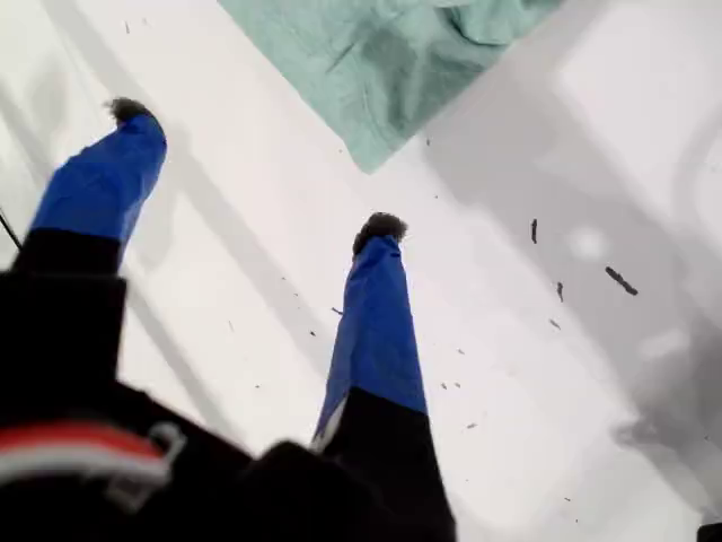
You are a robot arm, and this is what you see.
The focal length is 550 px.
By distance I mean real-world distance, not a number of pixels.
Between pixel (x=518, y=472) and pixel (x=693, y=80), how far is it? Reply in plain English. Close to 20.6 cm.
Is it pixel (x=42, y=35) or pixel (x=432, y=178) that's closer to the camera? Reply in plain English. Going with pixel (x=432, y=178).
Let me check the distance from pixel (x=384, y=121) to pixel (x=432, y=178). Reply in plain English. They're about 3.7 cm apart.
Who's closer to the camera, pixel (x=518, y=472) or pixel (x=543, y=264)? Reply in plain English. I'd say pixel (x=543, y=264).
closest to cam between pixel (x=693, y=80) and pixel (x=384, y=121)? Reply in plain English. That's pixel (x=693, y=80).
